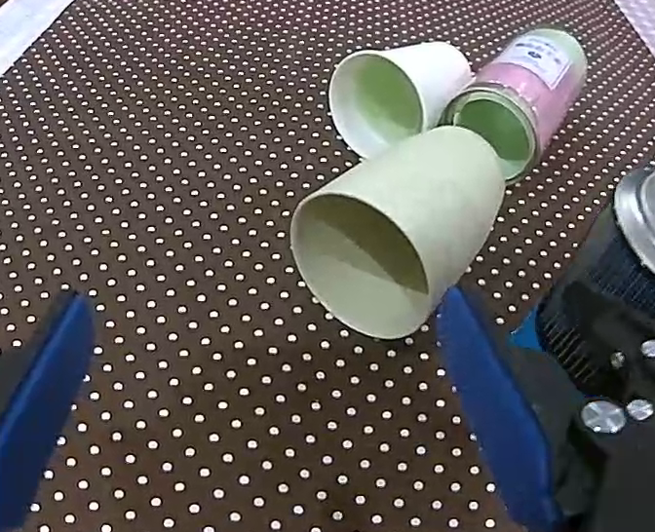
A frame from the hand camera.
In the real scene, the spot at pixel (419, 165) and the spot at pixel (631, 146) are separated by 250 mm, point to point.
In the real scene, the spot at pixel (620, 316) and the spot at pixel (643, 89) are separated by 404 mm, point to point.
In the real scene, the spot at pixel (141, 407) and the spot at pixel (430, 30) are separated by 420 mm, point to point.
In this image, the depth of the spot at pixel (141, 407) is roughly 256 mm.
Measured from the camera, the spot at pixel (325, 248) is 307 mm away.
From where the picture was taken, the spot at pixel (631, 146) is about 422 mm away.
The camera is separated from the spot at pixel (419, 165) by 273 mm.
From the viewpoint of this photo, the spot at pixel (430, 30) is 515 mm away.
